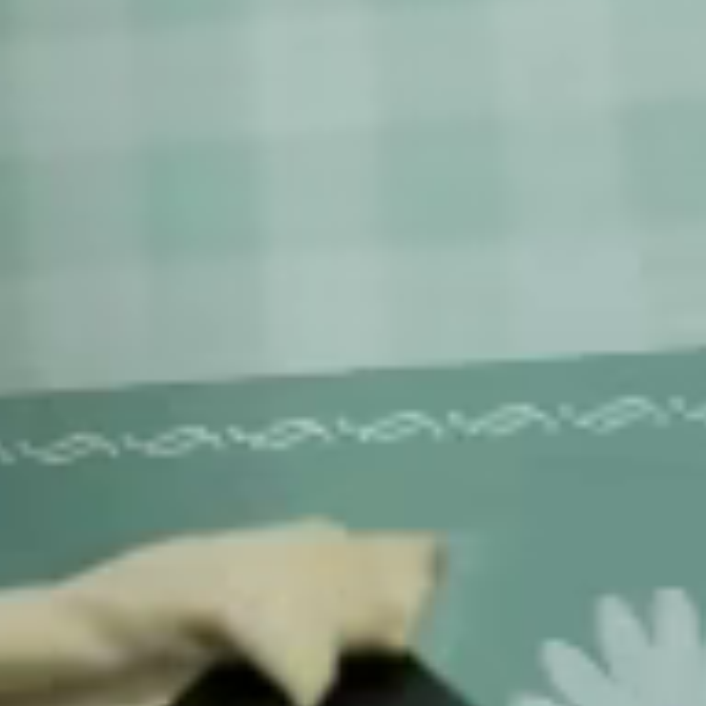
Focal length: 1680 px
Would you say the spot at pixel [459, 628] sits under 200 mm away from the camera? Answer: No.
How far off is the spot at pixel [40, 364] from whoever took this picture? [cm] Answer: ~56.0 cm.
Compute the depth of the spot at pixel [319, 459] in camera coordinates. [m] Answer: ~0.548 m.
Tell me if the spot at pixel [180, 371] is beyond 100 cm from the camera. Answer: No.
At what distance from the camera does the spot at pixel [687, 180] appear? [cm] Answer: ~55.4 cm.
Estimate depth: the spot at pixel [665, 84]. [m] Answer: ~0.559 m.
